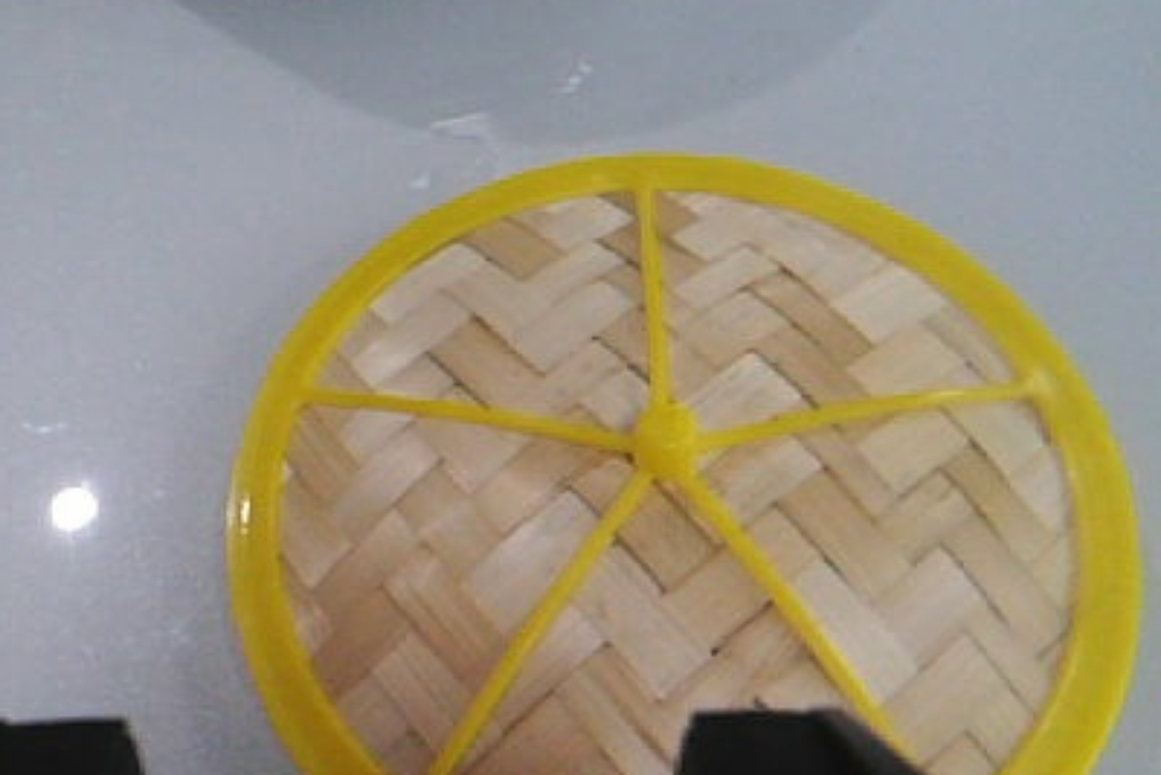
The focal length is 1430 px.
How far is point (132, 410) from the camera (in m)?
0.409
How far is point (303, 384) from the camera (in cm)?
38.2
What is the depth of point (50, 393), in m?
0.415
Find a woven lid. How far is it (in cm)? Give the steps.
Position in the image: (657, 439)
Edges: (269, 700), (1084, 386)
Apparent size = sqrt((1084 - 269)^2 + (700 - 386)^2) = 873 px
Actual size ≈ 21.6 cm
Depth = focal length * actual size / apparent size = 1430 * 21.6 / 873 = 35.4 cm
